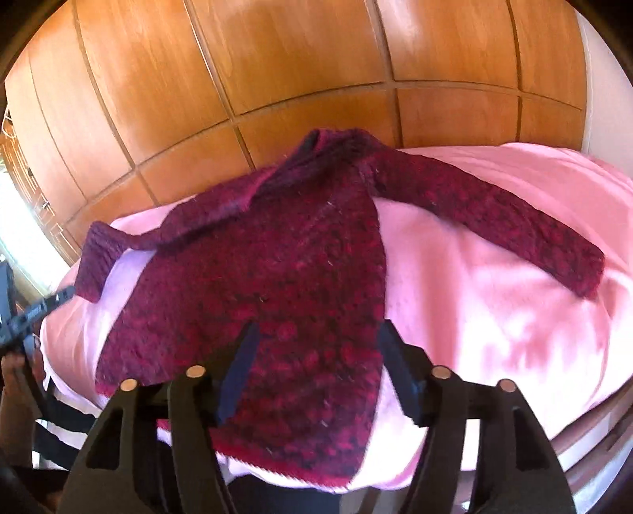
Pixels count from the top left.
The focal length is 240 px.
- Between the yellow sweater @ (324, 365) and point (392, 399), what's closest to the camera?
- The camera can't see the yellow sweater from here.
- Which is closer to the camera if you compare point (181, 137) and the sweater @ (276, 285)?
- Going with the sweater @ (276, 285).
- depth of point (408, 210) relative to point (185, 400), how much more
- By about 9.3 inches.
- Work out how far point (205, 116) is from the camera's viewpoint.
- The camera is 19.2 inches from point (205, 116).
